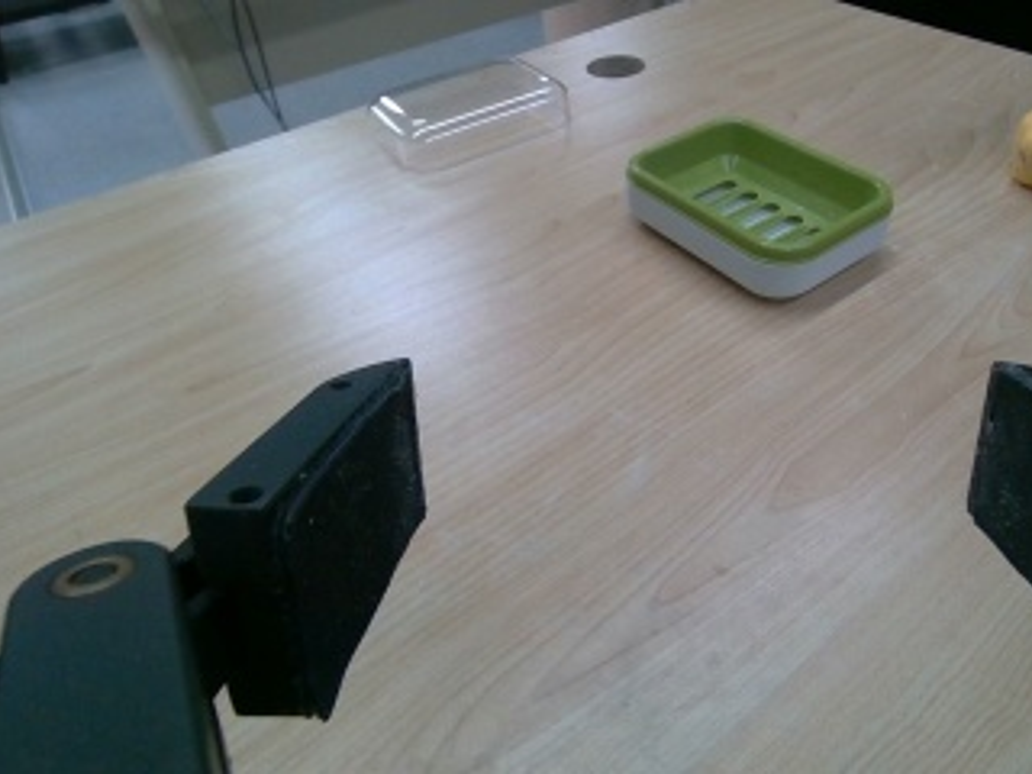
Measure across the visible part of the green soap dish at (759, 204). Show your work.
Actual span ≈ 13.8 cm
Opposite edges: (637, 155), (864, 256)
Apparent span = √((864 - 637)² + (256 - 155)²) = 248 px
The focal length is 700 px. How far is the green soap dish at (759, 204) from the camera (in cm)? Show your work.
Distance from the camera = focal length · actual span / apparent span = 700 · 13.8 / 248 = 39.0 cm
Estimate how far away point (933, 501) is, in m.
0.267
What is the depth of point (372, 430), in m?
0.082
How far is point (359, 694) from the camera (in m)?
0.227
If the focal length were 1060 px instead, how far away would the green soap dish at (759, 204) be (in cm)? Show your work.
Distance from the camera = focal length · actual span / apparent span = 1060 · 13.8 / 248 = 59.0 cm
